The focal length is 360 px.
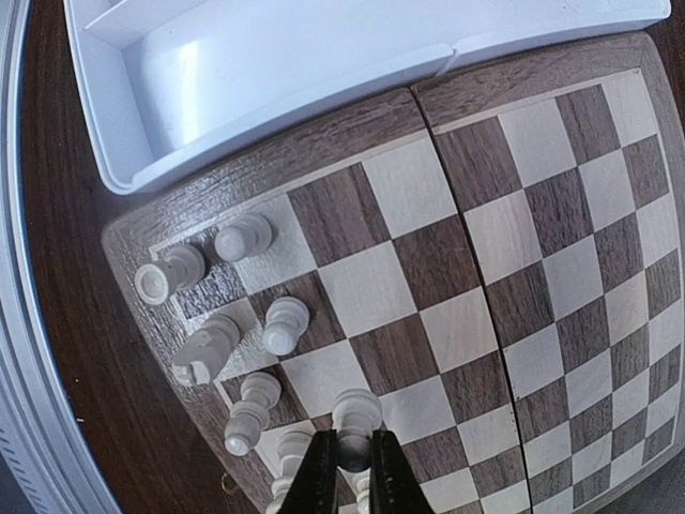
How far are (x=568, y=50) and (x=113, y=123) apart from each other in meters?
0.20

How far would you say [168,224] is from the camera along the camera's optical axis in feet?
0.43

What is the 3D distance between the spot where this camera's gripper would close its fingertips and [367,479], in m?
0.07

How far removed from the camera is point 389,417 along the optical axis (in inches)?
5.81

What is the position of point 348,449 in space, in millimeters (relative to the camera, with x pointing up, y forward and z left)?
(-52, 87, 0)

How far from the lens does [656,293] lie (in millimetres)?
141

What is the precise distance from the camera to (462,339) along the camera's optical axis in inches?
5.57

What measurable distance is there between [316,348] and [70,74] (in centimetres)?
19.4

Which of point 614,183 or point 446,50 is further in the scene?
point 614,183

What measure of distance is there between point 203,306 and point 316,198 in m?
0.06

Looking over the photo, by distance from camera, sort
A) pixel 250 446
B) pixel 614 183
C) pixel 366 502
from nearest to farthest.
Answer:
pixel 250 446 → pixel 614 183 → pixel 366 502

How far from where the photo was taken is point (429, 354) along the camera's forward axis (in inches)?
5.60

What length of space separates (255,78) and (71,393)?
216 millimetres

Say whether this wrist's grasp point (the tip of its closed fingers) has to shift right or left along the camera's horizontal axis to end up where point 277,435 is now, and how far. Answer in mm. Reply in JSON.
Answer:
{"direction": "left", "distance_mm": 34}

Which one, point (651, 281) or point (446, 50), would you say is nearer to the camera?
point (446, 50)

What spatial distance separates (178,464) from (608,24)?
321 millimetres

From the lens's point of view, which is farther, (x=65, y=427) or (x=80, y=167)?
(x=65, y=427)

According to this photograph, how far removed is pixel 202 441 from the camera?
178 millimetres

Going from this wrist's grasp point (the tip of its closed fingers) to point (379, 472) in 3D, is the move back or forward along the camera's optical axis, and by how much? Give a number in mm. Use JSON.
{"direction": "back", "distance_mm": 21}

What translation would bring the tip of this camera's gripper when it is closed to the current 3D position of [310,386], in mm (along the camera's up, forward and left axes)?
(0, 52, 17)

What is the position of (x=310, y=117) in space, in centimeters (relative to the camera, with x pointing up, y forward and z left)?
(5.0, 12.5, 1.3)

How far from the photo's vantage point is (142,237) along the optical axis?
13.3 centimetres

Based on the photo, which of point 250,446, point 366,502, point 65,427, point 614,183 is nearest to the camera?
point 250,446

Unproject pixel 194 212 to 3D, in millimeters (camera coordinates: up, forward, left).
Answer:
(16, 131, 59)

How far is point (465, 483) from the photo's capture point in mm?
156

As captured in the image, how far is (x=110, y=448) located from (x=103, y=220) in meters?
0.15

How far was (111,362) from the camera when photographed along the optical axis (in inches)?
6.65
